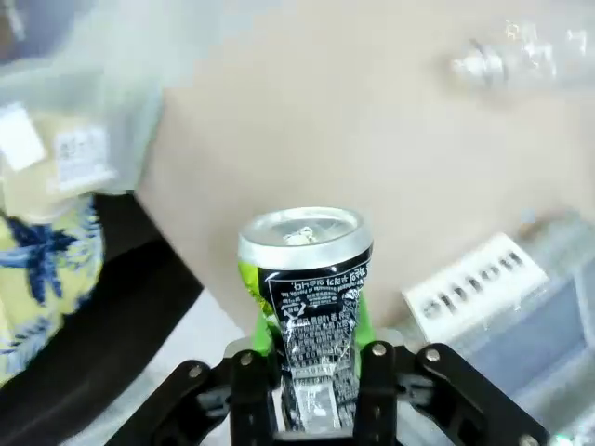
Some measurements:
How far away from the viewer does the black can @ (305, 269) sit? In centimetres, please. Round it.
11 centimeters
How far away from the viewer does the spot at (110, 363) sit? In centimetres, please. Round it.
30 centimeters
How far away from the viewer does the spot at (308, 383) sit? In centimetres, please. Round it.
12 centimeters
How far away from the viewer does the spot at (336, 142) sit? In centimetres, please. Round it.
28 centimeters
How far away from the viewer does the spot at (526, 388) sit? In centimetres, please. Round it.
31 centimeters
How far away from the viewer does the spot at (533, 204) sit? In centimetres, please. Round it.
27 centimeters
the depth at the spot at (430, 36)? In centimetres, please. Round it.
25 centimeters
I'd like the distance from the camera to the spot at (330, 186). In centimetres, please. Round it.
29 centimeters
